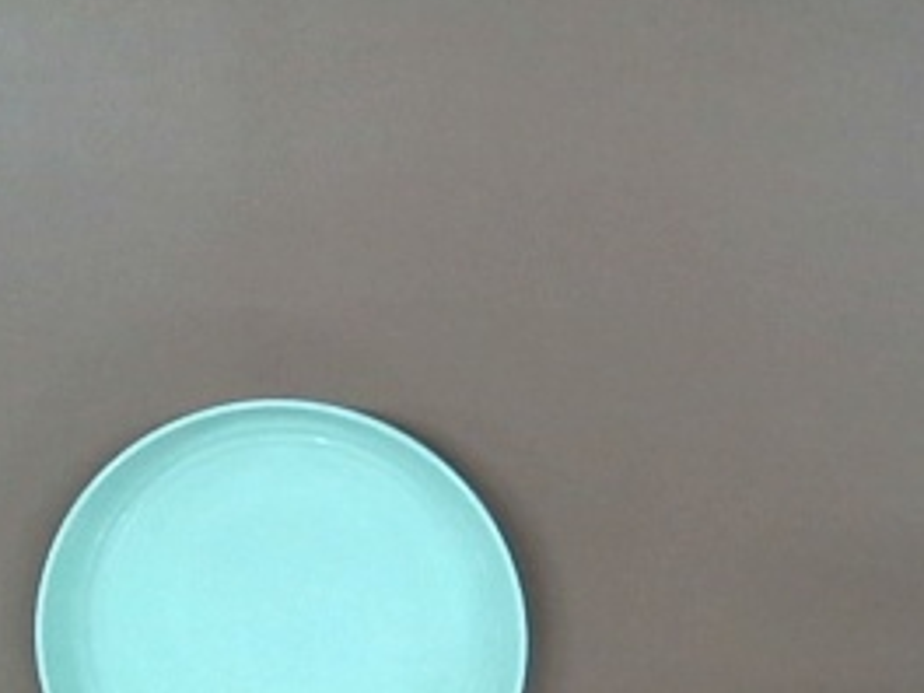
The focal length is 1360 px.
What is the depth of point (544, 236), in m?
0.55
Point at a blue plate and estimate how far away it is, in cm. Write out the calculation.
Pixel: (281, 610)
Opposite edges: (36, 637), (526, 637)
Size in pixels = 526 − 36 = 490 px
Physical size ≈ 19.9 cm
Depth = focal length × physical size / size in pixels = 1360 × 19.9 / 490 = 55.2 cm
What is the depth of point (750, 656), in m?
0.57
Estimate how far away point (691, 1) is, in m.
0.53
